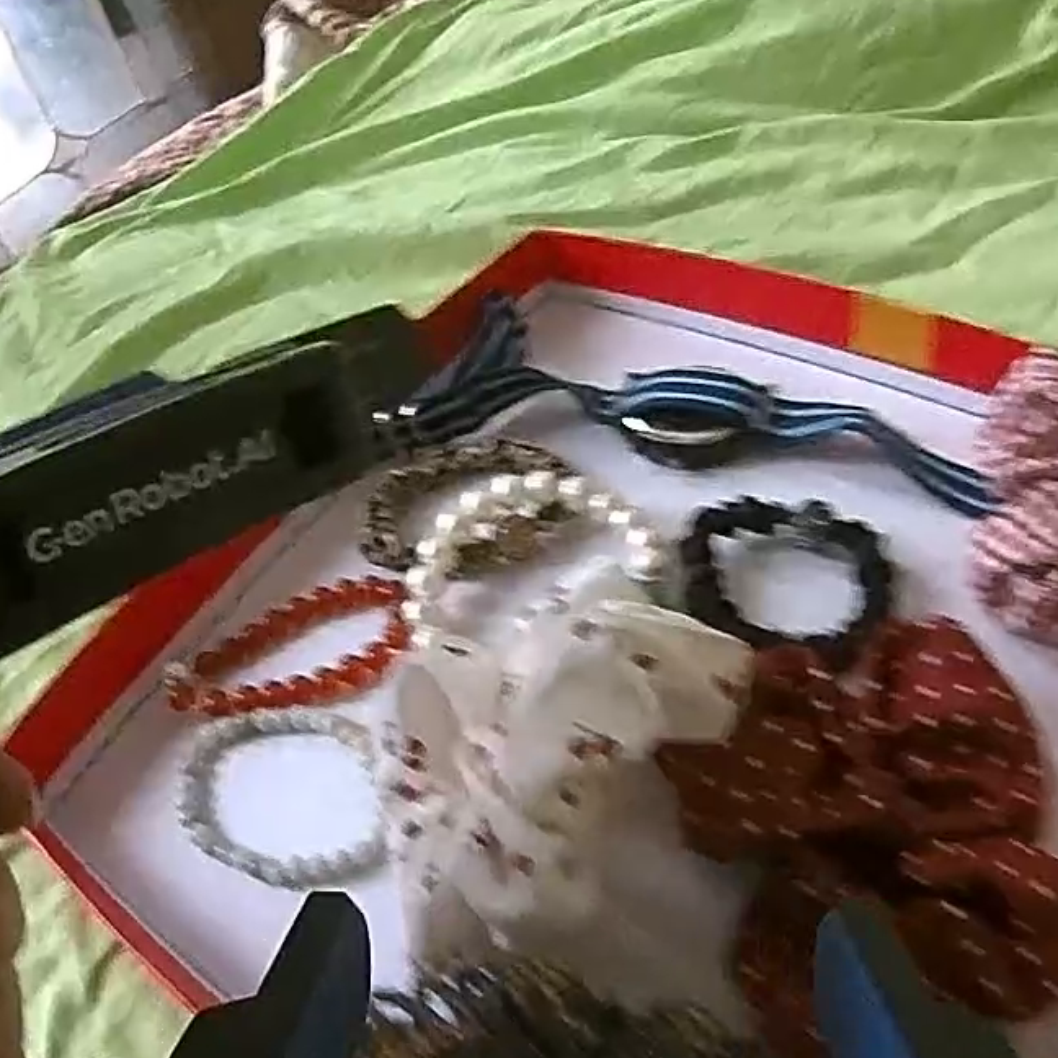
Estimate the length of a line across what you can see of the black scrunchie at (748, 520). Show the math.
True span ≈ 5.7 cm
Edge pixels: (681, 546), (890, 602)
Apparent span = √((890 - 681)² + (602 - 546)²) = 216 px
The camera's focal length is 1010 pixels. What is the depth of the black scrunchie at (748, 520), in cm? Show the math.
Depth = focal length × true span / apparent span = 1010 × 5.7 / 216 = 26.7 cm
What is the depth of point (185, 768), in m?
0.257
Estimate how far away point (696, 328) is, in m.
0.329
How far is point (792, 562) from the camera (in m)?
0.263
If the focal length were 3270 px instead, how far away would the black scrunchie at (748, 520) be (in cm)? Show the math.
Depth = focal length × true span / apparent span = 3270 × 5.7 / 216 = 86.3 cm
